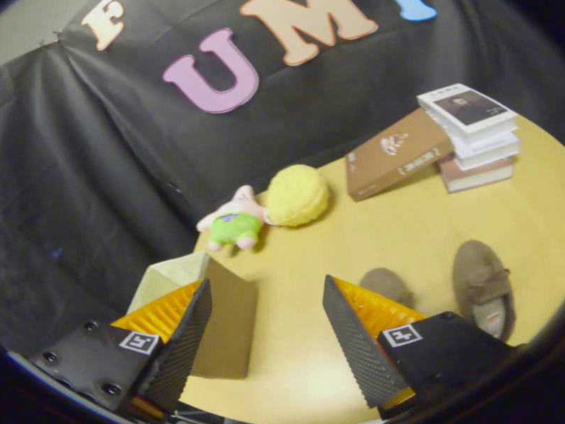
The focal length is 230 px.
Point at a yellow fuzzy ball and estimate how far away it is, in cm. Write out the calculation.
Location: (298, 200)
Edges: (266, 205), (326, 185)
Apparent span = sqrt((326 - 266)^2 + (205 - 185)^2) = 63 px
Real span ≈ 14.8 cm
Distance = focal length * real span / apparent span = 230 * 14.8 / 63 = 54.0 cm
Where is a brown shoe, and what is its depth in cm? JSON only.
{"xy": [382, 281], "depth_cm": 32.1}
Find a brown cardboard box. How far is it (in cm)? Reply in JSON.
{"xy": [410, 143], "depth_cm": 42.9}
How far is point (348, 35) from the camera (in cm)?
51.9
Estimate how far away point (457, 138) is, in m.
0.35
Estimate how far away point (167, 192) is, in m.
0.96
